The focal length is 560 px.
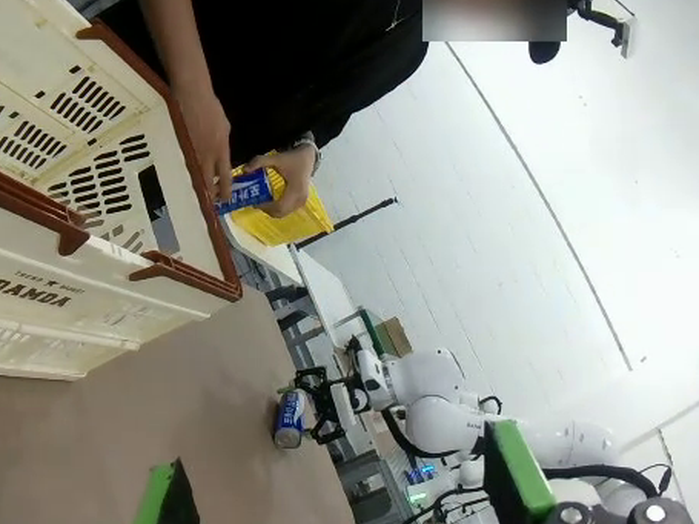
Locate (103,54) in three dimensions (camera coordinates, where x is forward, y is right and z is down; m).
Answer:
(0.463, -0.227, -0.197)

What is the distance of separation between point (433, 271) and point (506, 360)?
88.0cm

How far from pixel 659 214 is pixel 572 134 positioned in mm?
909

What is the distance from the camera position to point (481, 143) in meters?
4.149

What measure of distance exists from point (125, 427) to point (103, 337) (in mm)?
274

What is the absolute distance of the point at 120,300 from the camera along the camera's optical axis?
387mm

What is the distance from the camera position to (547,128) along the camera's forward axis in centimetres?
401.5

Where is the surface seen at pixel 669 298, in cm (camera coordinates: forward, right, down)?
(378.3, 244.9, 25.8)

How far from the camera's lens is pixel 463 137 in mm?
4179

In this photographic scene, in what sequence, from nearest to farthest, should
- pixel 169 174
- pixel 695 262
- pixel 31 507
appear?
1. pixel 31 507
2. pixel 169 174
3. pixel 695 262

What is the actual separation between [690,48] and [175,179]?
4.639 metres

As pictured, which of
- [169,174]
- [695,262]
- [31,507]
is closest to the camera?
[31,507]

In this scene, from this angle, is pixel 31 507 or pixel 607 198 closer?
pixel 31 507

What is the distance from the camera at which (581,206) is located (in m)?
3.953

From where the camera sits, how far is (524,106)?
405.7cm

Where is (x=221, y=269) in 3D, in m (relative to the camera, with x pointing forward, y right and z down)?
(0.498, -0.116, 0.007)

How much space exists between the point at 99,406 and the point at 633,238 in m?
4.079

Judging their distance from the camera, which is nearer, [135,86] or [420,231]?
[135,86]

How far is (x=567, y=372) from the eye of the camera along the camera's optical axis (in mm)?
3985

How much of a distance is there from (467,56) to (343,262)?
1.924m

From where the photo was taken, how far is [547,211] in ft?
13.207

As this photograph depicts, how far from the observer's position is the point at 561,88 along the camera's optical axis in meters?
3.989

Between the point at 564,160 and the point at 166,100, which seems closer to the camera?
the point at 166,100
